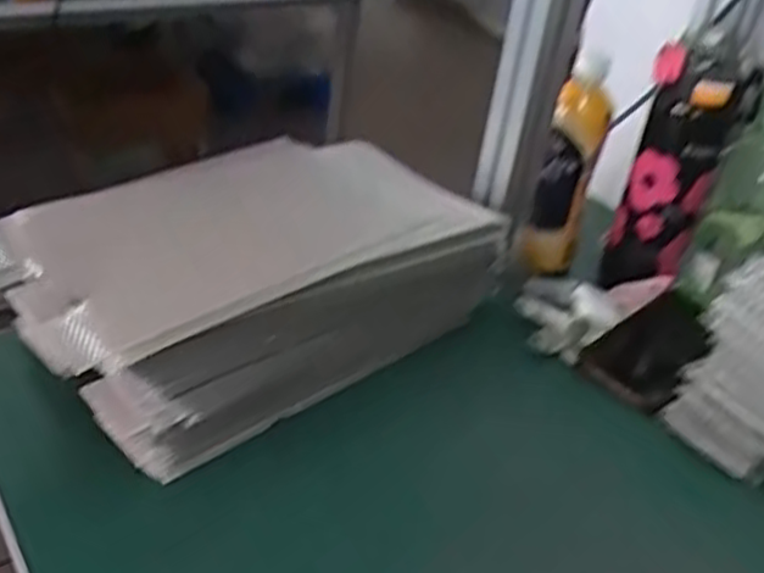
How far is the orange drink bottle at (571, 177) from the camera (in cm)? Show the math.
Endpoints: (598, 51), (540, 275)
True size ≈ 22.7 cm
Apparent size = sqrt((598 - 540)^2 + (275 - 51)^2) = 231 px
Focal length ≈ 840 px
Distance from the camera = focal length * true size / apparent size = 840 * 22.7 / 231 = 82.5 cm
